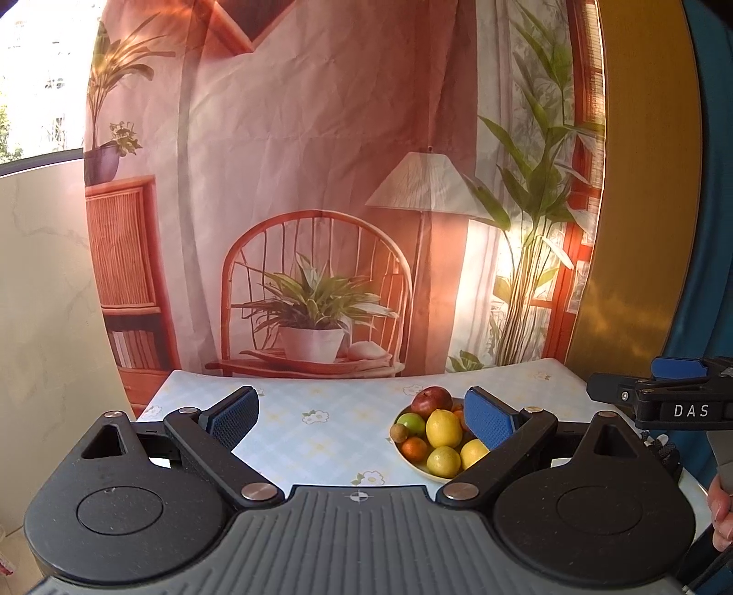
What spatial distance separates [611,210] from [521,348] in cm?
44.7

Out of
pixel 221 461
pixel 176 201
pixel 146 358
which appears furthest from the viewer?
pixel 146 358

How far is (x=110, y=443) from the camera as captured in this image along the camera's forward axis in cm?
7.6

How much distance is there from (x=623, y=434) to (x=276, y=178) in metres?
0.642

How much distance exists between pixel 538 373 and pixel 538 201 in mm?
394

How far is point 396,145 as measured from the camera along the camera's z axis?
23.61 inches

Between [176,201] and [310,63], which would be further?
[176,201]

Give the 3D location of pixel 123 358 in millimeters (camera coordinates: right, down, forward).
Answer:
(-579, 123, 698)

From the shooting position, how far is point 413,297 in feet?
2.403

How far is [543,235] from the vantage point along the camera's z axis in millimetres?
713

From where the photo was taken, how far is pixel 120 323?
664mm

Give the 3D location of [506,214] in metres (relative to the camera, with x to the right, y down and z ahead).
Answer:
(0.328, -0.206, 0.686)

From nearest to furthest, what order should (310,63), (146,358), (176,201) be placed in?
(310,63), (176,201), (146,358)

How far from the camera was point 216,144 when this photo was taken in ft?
1.831

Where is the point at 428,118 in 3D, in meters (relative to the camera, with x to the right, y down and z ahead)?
(0.136, -0.370, 0.584)

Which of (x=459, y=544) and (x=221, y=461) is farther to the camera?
(x=221, y=461)

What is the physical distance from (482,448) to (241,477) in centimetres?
42.8

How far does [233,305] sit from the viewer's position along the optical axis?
2.272ft

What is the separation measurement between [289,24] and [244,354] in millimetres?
714

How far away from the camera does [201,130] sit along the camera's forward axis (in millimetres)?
543

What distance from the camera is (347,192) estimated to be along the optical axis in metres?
0.627

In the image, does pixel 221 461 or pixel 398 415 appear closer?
pixel 221 461

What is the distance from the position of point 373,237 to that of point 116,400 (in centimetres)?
88.3
